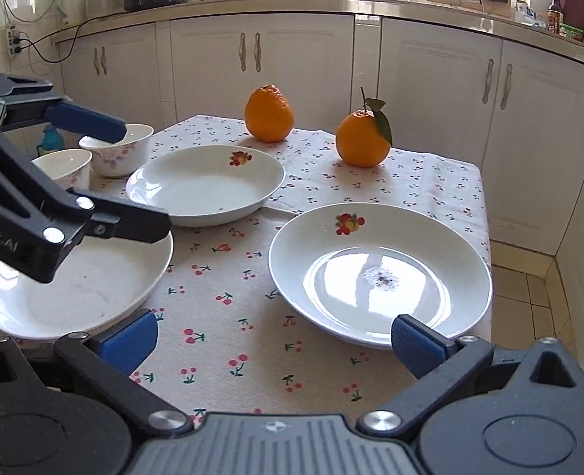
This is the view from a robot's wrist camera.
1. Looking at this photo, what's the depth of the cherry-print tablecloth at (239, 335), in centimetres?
about 25.3 cm
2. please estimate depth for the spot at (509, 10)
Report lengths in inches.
about 40.8 in
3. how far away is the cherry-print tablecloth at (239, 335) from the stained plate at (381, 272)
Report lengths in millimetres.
about 135 mm
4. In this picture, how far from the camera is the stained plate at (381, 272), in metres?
about 0.311 m
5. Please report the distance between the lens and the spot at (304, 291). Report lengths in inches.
about 11.2 in
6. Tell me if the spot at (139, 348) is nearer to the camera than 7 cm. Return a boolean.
false
